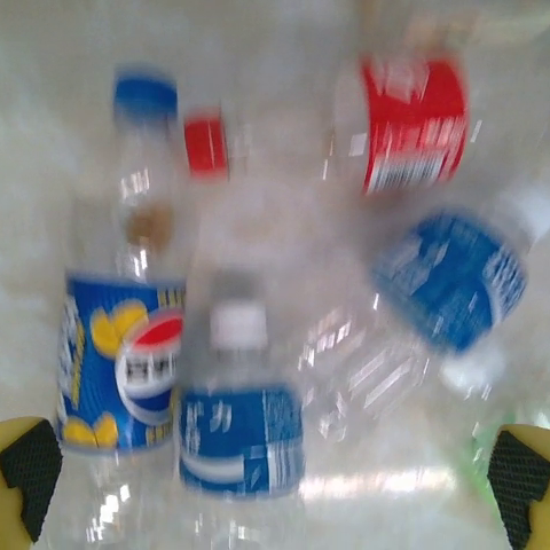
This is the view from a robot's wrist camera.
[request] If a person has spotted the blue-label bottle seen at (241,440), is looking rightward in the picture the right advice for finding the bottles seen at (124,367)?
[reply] no
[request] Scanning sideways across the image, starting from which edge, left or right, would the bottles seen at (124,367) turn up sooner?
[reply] left
